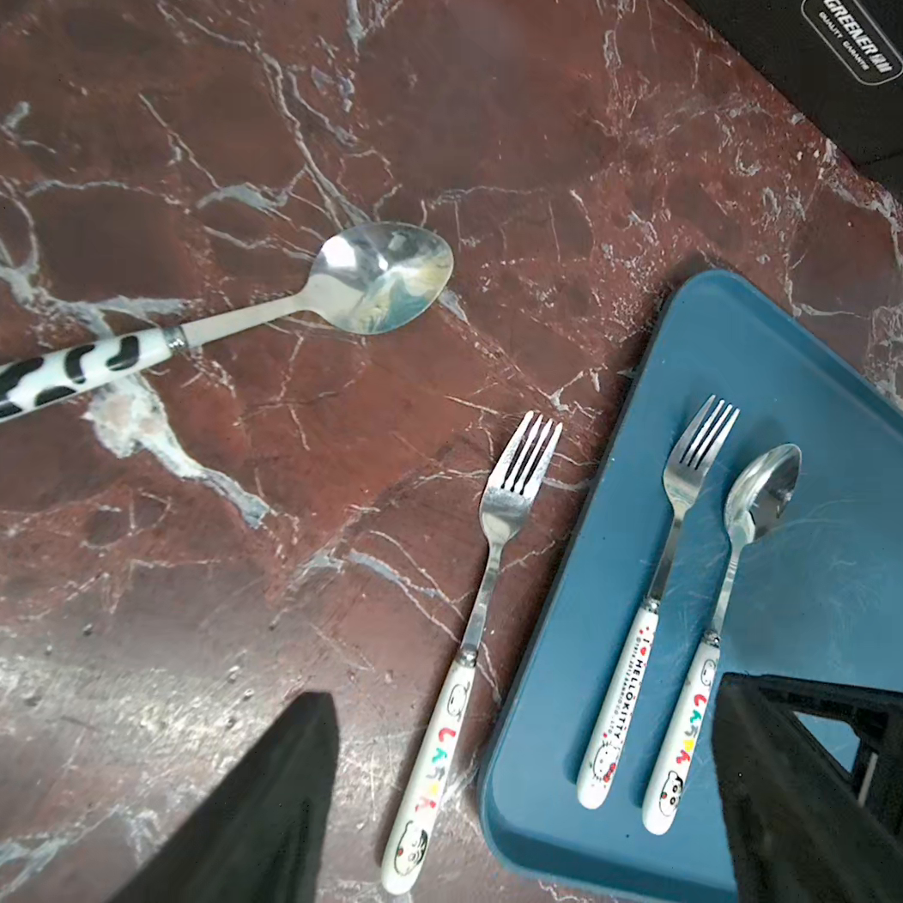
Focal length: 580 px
If we keep only the pixel columns to the left of the cow-patterned spoon seen at [379, 275]'s center, is the Hello Kitty fork seen at [517, 475]'s center kept?
No.
From the wrist camera's view, which side of the cow-patterned spoon seen at [379, 275] faces toward the gripper: right or left?
Right.
If the blue tray seen at [843, 611] slid sideways at a constant speed, which way, right or left, would get it out of the photo sooner?
Right.
